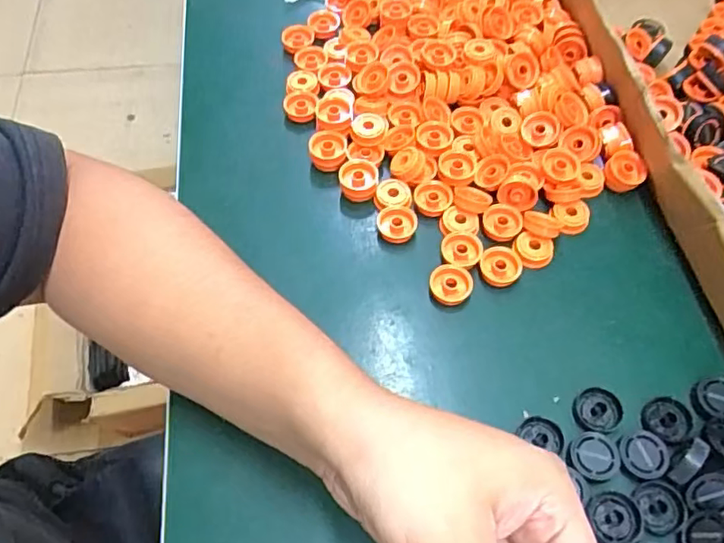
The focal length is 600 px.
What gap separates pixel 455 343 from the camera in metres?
0.36

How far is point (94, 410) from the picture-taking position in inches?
36.52

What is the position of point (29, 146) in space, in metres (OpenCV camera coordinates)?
(-0.173, -0.065, 0.312)

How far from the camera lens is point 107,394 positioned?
3.075 ft

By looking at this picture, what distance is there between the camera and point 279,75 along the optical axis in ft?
1.52

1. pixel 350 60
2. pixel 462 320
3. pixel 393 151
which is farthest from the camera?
pixel 350 60

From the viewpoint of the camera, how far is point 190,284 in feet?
0.96

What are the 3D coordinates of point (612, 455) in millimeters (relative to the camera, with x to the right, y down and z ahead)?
(132, 97, 315)

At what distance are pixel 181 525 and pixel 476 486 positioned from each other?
167mm

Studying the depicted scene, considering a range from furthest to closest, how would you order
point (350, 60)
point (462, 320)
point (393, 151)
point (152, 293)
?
point (350, 60)
point (393, 151)
point (462, 320)
point (152, 293)

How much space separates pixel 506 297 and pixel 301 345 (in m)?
0.16

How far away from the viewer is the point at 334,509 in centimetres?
30.9

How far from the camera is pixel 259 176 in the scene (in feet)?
1.40

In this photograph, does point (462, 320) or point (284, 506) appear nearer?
point (284, 506)

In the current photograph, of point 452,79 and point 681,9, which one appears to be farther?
point 681,9

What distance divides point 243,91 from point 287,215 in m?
0.11

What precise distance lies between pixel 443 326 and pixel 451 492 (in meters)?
0.15

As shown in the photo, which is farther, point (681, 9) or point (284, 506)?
point (681, 9)

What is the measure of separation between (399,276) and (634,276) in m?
0.15

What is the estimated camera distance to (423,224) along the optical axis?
0.40 metres

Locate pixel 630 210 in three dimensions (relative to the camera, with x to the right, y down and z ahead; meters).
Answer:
(0.182, -0.041, 0.406)

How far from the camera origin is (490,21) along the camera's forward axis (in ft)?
1.51

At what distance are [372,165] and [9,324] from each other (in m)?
1.12
